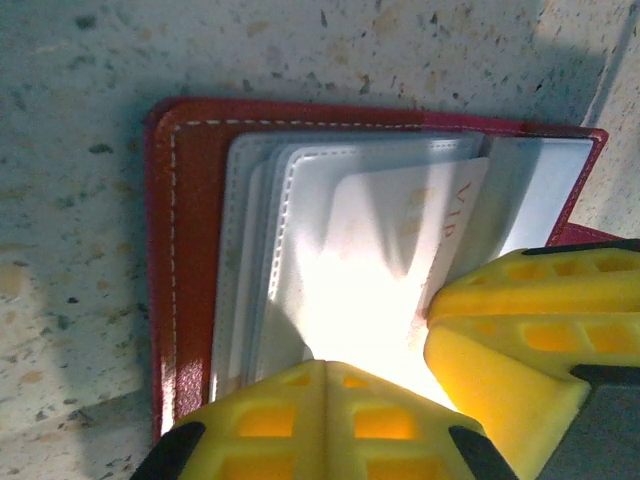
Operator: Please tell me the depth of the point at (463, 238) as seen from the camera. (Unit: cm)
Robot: 11.4
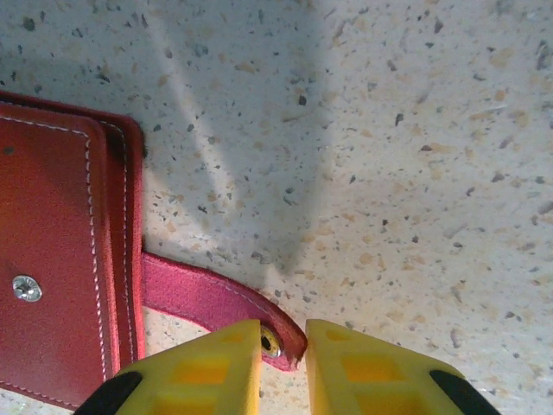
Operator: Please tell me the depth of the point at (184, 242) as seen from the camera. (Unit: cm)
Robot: 10.2
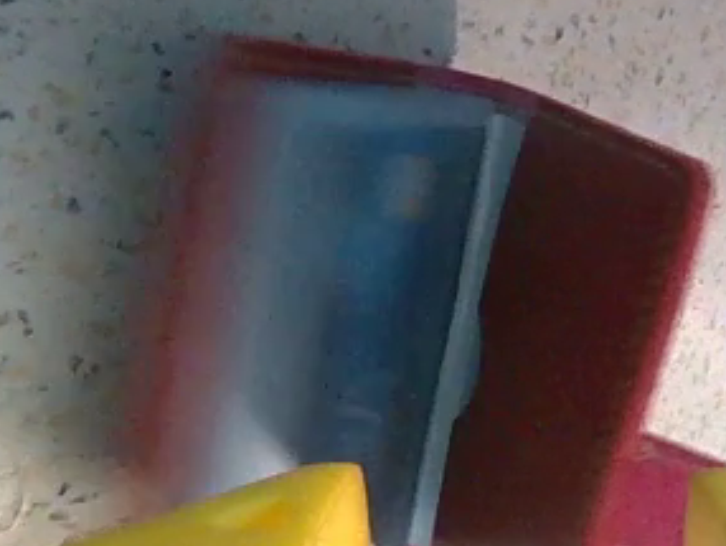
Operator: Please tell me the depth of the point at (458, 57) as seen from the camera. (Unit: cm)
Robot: 19.0
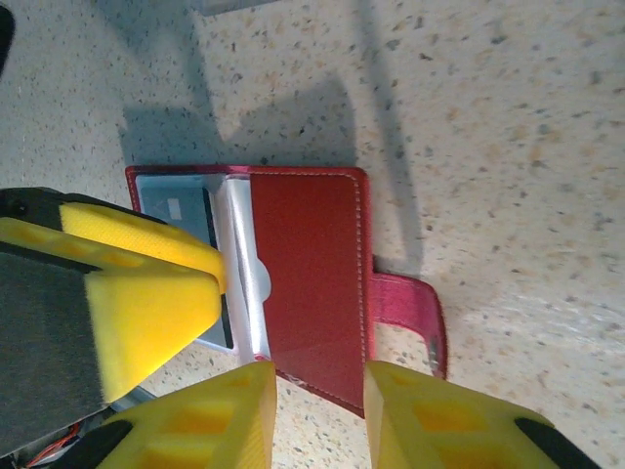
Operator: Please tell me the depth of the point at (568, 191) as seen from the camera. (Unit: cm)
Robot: 10.6
